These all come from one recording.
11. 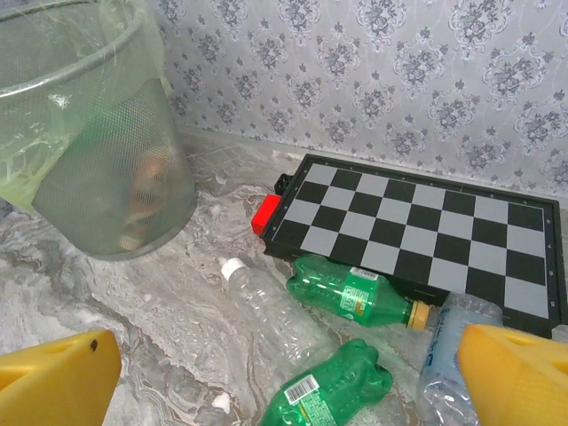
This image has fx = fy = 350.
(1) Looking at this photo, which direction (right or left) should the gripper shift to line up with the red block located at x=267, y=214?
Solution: left
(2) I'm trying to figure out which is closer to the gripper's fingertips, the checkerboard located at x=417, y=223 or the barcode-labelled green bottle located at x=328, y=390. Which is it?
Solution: barcode-labelled green bottle
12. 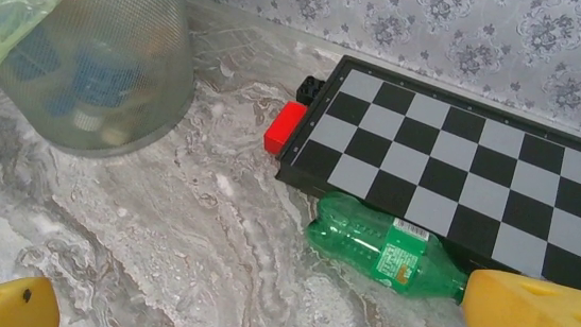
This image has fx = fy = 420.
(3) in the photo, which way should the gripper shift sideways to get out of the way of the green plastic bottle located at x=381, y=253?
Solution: left
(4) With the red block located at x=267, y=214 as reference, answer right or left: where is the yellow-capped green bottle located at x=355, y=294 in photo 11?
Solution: right
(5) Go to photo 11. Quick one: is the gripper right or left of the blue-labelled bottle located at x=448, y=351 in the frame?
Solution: left
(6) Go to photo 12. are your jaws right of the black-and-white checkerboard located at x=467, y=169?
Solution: no
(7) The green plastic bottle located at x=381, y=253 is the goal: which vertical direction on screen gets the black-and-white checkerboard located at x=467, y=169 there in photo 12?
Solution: down
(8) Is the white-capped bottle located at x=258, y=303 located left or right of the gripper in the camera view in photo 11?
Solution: left
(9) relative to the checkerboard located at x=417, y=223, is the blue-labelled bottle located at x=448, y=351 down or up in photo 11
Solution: down
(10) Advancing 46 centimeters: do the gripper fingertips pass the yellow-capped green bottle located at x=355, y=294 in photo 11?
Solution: yes
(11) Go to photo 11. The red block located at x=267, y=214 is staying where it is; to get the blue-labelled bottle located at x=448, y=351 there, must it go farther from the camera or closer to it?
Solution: farther
